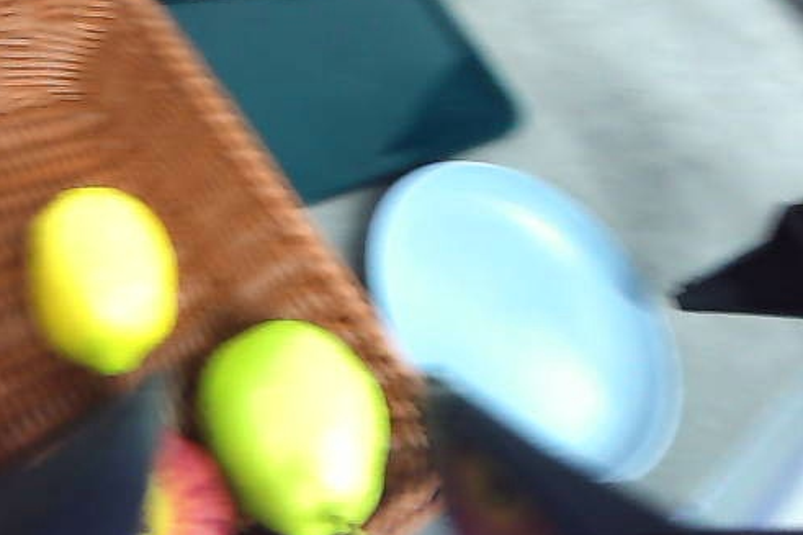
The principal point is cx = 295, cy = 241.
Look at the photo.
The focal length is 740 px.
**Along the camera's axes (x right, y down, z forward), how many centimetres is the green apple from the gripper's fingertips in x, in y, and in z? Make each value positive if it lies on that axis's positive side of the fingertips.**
0.1, 4.1, 13.7

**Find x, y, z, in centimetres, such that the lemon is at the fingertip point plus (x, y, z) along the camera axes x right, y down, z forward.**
-7.5, -1.3, 15.7

